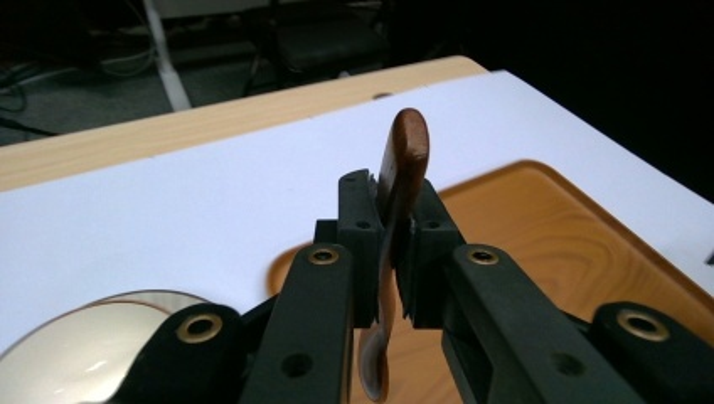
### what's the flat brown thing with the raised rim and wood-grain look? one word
tray

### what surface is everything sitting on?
a wooden table with a white covering

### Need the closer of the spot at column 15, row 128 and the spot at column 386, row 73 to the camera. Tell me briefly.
the spot at column 386, row 73

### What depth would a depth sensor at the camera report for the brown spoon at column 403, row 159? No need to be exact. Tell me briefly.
About 80 millimeters from the camera.

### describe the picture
A black two-finger gripper holds a brown wooden utensil upright over a table with a brown tray on the right and a pale round dish at the lower left.

